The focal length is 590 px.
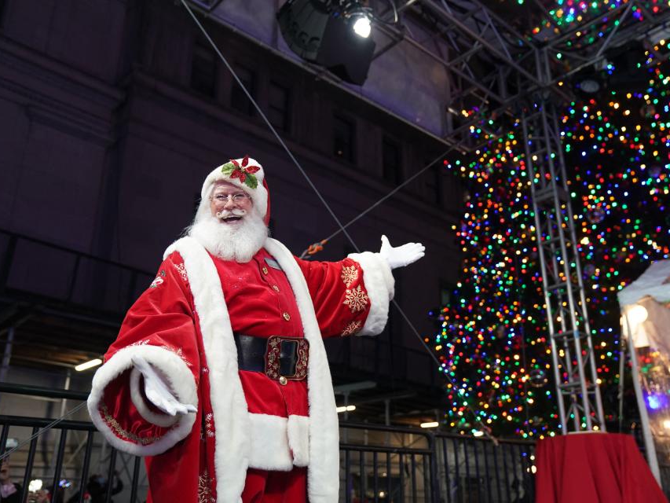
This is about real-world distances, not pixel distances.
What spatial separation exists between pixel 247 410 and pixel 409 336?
1163cm

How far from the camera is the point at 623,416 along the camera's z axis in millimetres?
8567

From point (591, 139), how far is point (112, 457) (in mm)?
9036

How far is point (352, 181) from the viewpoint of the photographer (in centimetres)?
1308

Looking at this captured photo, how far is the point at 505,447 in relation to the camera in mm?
4716

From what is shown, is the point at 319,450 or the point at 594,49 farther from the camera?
the point at 594,49

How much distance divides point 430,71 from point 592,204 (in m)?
4.47

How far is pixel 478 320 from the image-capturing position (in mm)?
10761

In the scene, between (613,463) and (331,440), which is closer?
(331,440)

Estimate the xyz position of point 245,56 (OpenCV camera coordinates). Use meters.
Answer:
(-1.77, -3.85, 11.74)

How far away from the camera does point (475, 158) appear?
476 inches

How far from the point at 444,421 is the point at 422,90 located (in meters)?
7.90

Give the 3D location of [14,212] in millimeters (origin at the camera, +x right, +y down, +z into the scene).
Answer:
(-4663, -566, 8683)

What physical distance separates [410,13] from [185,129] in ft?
16.8

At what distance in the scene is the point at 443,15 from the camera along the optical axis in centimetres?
794

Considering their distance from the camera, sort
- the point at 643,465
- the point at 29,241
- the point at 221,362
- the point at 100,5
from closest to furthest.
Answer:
1. the point at 221,362
2. the point at 643,465
3. the point at 29,241
4. the point at 100,5

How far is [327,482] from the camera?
6.62ft

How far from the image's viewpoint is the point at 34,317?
27.1ft

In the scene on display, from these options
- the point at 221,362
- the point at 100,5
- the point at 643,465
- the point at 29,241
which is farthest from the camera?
the point at 100,5

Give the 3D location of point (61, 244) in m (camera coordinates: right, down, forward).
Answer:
(-4.11, -0.10, 8.96)

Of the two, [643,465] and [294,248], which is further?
[294,248]

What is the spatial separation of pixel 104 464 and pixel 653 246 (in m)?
9.85

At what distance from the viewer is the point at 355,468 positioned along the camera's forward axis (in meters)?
13.6
